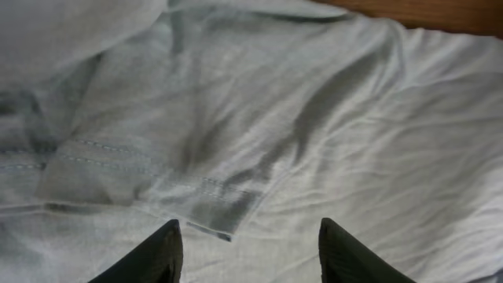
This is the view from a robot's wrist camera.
how far in front of the tool tip is the grey-blue T-shirt located at (361, 118), along the approach
Answer in centimetres.
Moving straight along its axis, the tool tip reaches the level of the grey-blue T-shirt located at (361, 118) after 6.7 centimetres.

how much sideways and how much vertical for the gripper to target the grey-blue T-shirt located at (361, 118)
Answer in centimetres.
Getting the TCP in line with the grey-blue T-shirt located at (361, 118) takes 6.4 centimetres to the right and 2.0 centimetres up.

